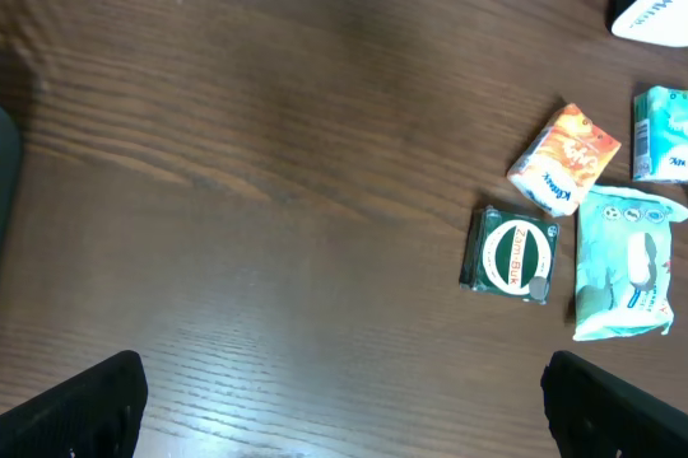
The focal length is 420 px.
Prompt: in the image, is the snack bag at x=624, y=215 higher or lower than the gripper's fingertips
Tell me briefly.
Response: The snack bag at x=624, y=215 is higher in the image.

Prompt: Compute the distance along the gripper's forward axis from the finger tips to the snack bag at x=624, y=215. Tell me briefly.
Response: Around 21.9 cm to go.

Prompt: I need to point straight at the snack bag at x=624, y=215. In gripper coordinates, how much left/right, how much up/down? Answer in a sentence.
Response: To line the gripper up with the snack bag at x=624, y=215 in its own frame, it should move 22.0 cm to the right and 5.8 cm down.

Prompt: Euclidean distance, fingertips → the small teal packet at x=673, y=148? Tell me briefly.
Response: 36.8 cm, roughly.

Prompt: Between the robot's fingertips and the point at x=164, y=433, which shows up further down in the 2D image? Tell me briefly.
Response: In the 2D image, the point at x=164, y=433 appears further down.

